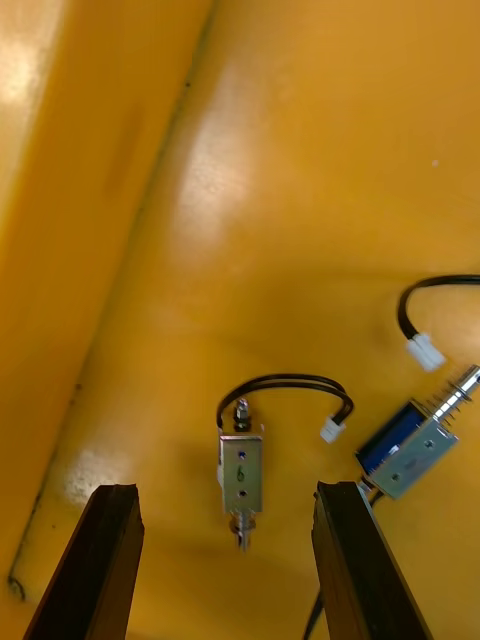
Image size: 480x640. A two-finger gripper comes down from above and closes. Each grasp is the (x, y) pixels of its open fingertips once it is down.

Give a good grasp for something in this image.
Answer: [[370, 264], [434, 339]]

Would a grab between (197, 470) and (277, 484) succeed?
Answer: Yes

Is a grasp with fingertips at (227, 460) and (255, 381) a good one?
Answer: No

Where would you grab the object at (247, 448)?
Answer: [[187, 476], [289, 476]]

